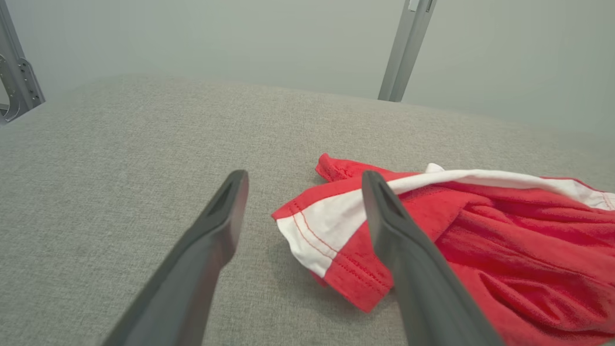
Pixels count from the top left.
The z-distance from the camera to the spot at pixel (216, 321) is 164 millimeters.
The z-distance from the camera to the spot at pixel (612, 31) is 649 millimeters.
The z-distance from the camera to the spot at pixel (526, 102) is 770 millimeters.
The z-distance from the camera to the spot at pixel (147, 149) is 267 millimeters.
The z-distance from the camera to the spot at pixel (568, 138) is 425 millimeters.
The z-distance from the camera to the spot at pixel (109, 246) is 186 millimeters.
